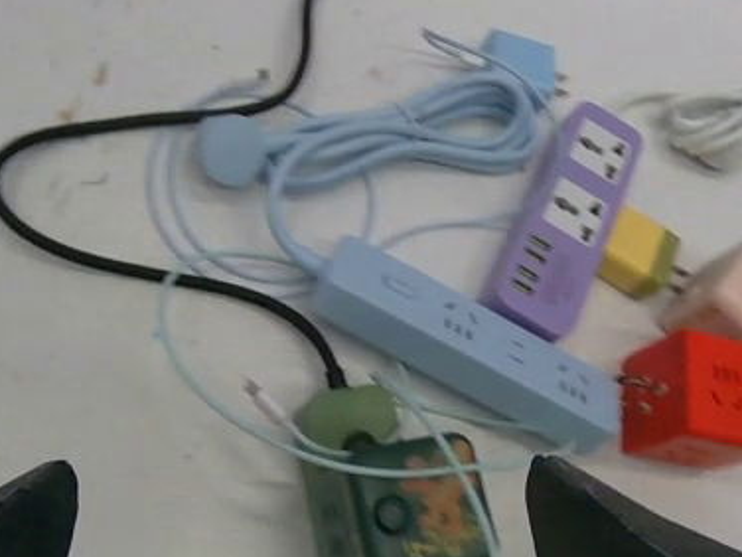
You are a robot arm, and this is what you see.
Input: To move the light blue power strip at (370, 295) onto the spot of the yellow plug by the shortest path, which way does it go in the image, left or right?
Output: right
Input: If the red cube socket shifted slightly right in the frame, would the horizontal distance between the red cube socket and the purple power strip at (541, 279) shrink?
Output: no
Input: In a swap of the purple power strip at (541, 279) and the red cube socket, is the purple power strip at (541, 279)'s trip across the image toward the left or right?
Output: right
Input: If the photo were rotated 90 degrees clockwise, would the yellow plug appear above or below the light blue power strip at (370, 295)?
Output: below
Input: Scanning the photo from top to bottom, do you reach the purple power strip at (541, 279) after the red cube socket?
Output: no
